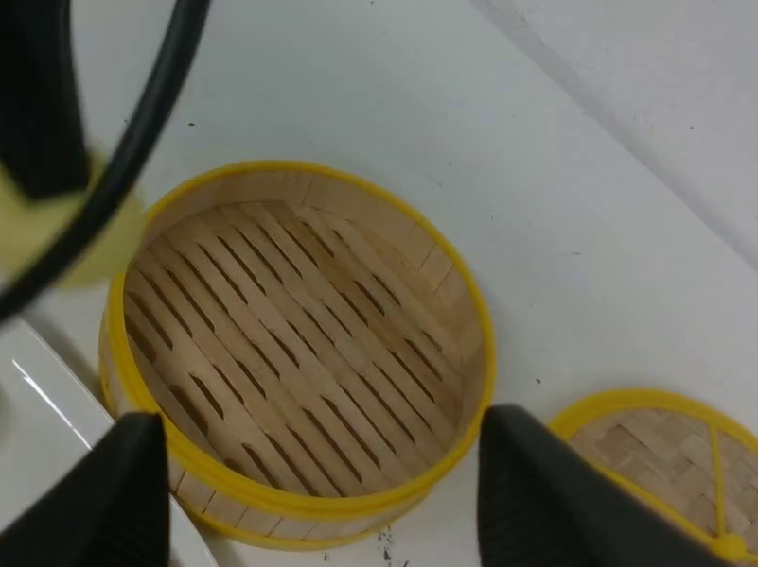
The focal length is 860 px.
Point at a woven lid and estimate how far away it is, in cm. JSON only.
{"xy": [667, 446], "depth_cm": 53.3}
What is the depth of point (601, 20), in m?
0.731
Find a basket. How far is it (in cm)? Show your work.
Pixel: (296, 331)
Endpoints: (176, 189), (414, 504)
Span in the image = √((414 − 176)² + (504 − 189)²) = 395 px
Actual span ≈ 22.6 cm
Depth = focal length × actual span / span in the image = 860 × 22.6 / 395 = 49.2 cm
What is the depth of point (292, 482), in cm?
45.8
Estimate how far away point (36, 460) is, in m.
0.455
